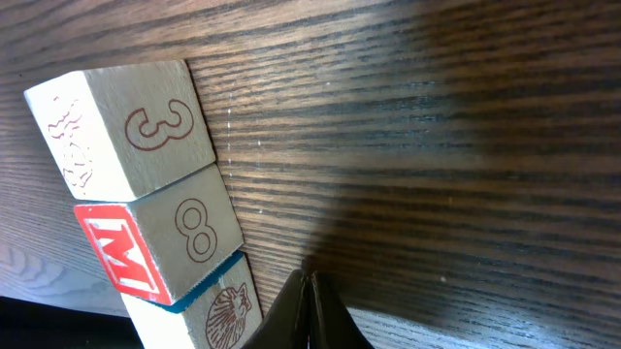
**In a y-up frame laid over the photo, is the y component of the offset vector from the pale block at pixel (x=117, y=112) toward the red-bordered block at pixel (x=107, y=219) negative or positive?
A. positive
B. negative**
B. negative

**Scanning the photo bottom row first and moving up, which gets encountered later, the red-bordered block at pixel (x=107, y=219) or the pale block at pixel (x=117, y=112)?
A. the red-bordered block
B. the pale block**
B. the pale block

